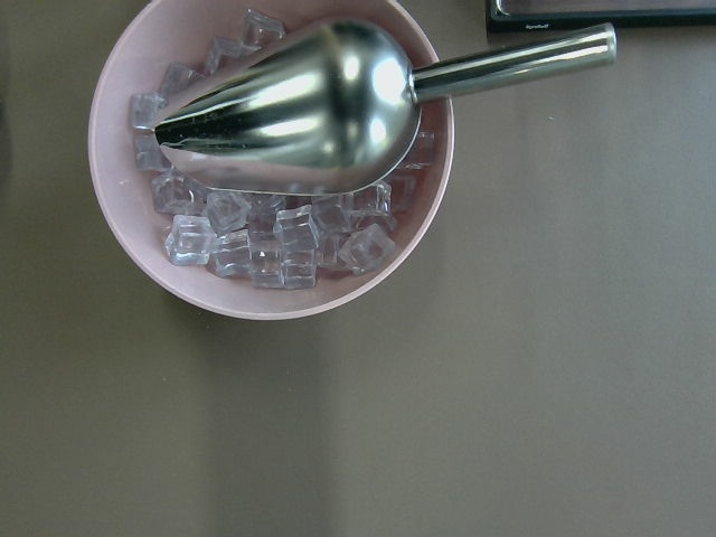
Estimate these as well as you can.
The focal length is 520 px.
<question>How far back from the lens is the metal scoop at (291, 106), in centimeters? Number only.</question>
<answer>26.7</answer>
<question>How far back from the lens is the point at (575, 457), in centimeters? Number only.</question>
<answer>35.9</answer>
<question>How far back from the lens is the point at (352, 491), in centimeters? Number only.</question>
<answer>36.6</answer>
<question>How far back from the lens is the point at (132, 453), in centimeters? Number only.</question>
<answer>37.5</answer>
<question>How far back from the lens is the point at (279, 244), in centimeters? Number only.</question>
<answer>31.9</answer>
